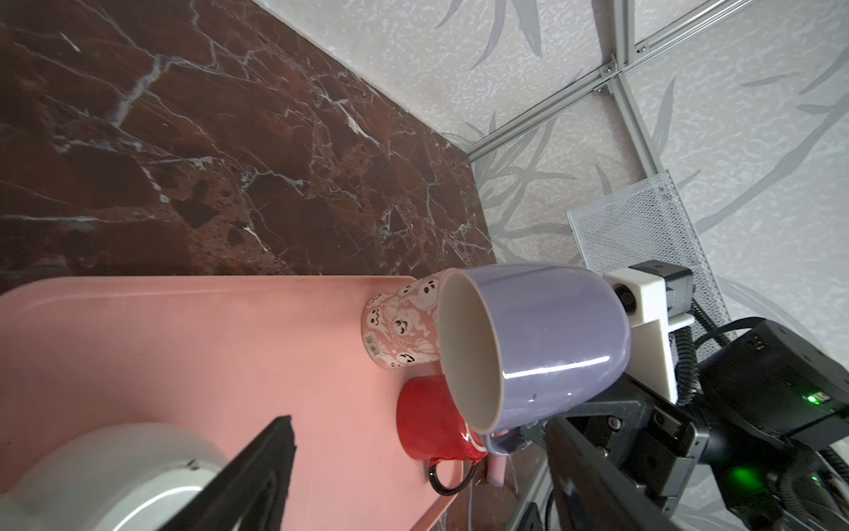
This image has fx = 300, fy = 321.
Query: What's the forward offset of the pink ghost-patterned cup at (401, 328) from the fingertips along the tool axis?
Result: 18.3 cm.
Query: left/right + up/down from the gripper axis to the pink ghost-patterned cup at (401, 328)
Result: Move 2.2 cm to the left and 10.6 cm down.
